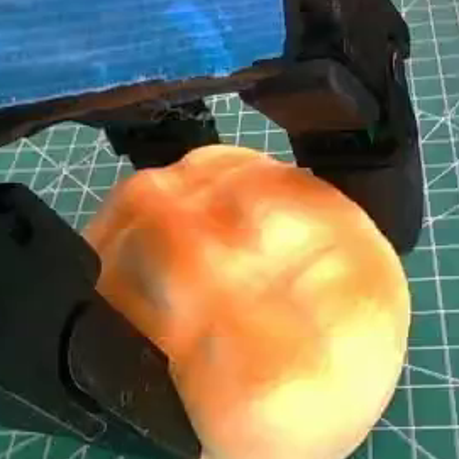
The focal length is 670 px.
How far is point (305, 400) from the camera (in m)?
0.116
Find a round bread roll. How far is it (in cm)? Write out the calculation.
Pixel: (231, 310)
Edges: (167, 355), (385, 240)
Span in pixels = sqrt((385 - 167)**2 + (355 - 240)**2) = 246 px
Actual span ~ 4.7 cm
Depth = focal length * actual span / span in pixels = 670 * 4.7 / 246 = 12.8 cm
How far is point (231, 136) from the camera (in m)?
0.216
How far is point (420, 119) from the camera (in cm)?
20.8
